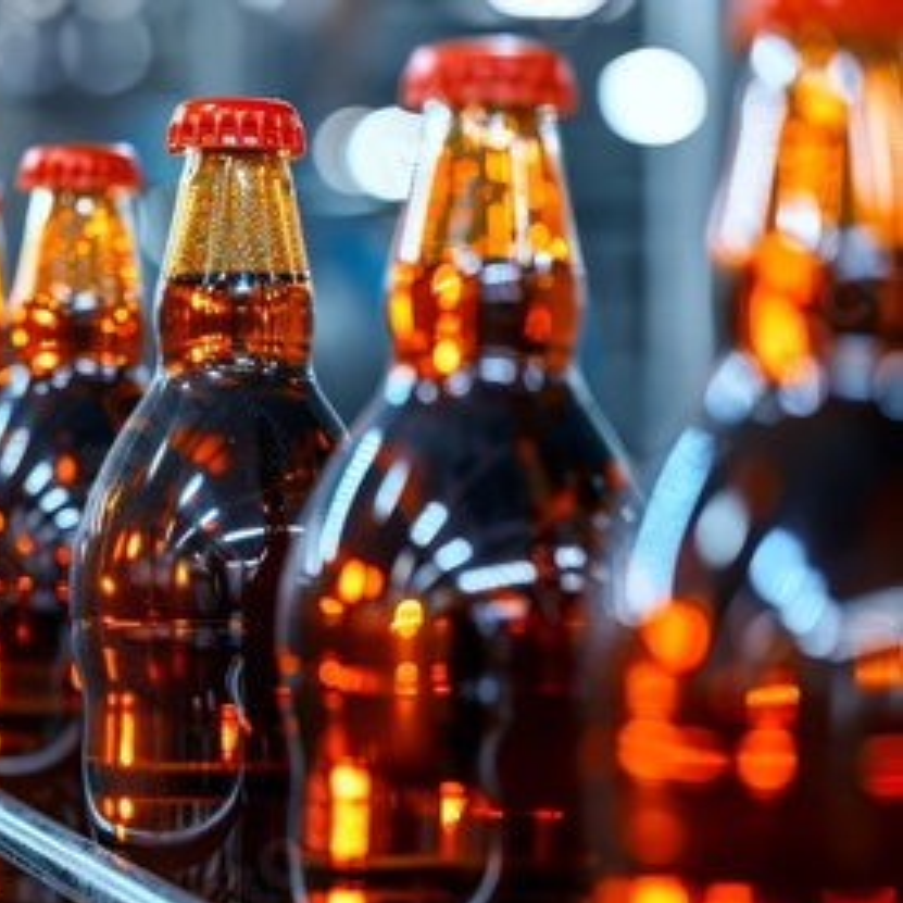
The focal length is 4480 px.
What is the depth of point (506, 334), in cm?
87.9
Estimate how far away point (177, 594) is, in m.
0.956
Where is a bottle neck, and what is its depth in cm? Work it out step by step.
Position in the image: (487, 249)
Edges: (480, 376), (493, 112)
Span in the image = √((493 − 480)² + (376 − 112)²) = 264 px
Actual span ≈ 5.2 cm
Depth = focal length × actual span ÷ span in the image = 4480 × 5.2 ÷ 264 = 88.2 cm
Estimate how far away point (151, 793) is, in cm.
95.9
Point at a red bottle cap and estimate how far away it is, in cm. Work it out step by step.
Position in the image: (487, 73)
Edges: (405, 73), (572, 76)
Span in the image = √((572 − 405)² + (76 − 73)²) = 167 px
Actual span ≈ 3.3 cm
Depth = focal length × actual span ÷ span in the image = 4480 × 3.3 ÷ 167 = 88.5 cm
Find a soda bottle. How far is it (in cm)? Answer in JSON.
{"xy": [37, 529], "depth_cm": 108.1}
